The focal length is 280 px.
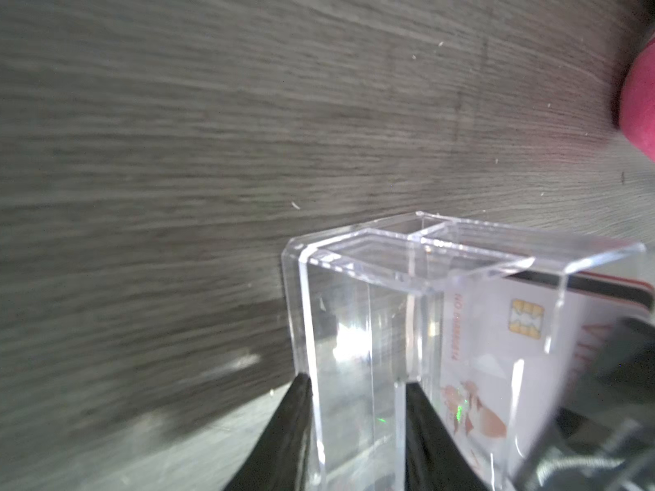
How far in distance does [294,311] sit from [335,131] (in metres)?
0.06

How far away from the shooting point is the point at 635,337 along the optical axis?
6.9 centimetres

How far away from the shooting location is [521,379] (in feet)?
0.30

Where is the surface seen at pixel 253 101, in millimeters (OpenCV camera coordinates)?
(-20, -37, 77)

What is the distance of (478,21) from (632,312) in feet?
0.36

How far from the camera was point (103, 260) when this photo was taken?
0.07m

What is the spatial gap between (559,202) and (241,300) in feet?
0.65

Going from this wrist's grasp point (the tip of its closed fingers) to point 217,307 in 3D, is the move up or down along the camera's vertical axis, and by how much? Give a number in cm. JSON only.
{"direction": "up", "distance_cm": 3.0}

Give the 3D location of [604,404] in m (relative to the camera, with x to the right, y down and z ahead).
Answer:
(0.084, 0.045, 0.078)

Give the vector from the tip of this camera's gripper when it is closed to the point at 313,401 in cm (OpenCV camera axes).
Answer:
(-1.2, 0.8, 1.3)

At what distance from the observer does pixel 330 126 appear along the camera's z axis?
0.09 meters

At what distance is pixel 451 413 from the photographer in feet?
0.38

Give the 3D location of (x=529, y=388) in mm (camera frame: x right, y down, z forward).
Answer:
(69, 46, 90)

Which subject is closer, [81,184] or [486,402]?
[81,184]

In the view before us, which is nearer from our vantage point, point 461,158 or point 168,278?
point 168,278

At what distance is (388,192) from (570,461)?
0.11 metres

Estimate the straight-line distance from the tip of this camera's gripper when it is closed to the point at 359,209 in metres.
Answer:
0.06

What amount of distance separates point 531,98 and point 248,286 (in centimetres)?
15.7

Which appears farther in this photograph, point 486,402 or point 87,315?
point 486,402

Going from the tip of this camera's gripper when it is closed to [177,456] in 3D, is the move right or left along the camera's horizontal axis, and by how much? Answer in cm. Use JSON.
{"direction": "left", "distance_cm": 5.4}

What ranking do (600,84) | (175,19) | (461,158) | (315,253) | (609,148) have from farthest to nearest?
(609,148) > (600,84) > (461,158) > (315,253) > (175,19)

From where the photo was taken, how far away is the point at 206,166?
7.6 centimetres

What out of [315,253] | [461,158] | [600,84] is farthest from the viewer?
[600,84]

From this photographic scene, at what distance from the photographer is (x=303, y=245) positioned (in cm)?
9.3

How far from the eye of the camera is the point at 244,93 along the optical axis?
75 mm

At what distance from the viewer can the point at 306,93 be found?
82 millimetres
